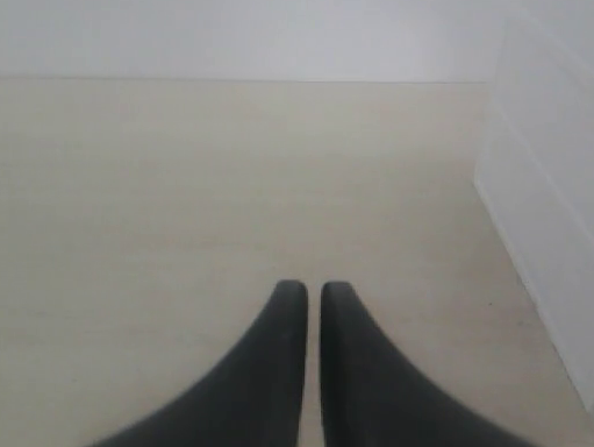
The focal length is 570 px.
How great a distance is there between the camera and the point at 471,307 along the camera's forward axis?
36.3 centimetres

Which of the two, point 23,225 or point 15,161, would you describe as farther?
point 15,161

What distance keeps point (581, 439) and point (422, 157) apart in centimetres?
28.4

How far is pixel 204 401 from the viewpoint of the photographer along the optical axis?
0.237ft

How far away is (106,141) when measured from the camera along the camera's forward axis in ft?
1.798

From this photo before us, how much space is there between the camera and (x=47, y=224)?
448 millimetres

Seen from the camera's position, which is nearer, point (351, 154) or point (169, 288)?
point (169, 288)

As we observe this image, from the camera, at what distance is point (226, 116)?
0.586 m

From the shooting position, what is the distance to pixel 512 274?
1.268ft

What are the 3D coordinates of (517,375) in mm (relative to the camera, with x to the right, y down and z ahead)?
(123, 84, 321)

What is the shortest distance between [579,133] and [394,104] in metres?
0.326

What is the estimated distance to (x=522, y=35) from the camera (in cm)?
36.0

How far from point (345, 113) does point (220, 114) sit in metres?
0.130

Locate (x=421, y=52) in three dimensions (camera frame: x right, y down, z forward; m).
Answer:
(0.140, -0.192, 0.631)

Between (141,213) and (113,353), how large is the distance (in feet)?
0.447

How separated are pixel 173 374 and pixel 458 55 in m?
0.477

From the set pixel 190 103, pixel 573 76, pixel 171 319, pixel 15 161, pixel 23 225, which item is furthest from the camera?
pixel 190 103

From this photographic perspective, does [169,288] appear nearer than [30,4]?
Yes

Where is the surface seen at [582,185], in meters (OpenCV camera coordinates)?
(0.150, -0.020, 0.295)

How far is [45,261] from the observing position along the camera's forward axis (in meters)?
0.416

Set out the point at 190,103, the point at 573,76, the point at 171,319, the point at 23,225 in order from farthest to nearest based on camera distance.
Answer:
the point at 190,103 → the point at 23,225 → the point at 171,319 → the point at 573,76

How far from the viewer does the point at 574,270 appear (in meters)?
0.305

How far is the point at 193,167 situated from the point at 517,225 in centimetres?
27.6
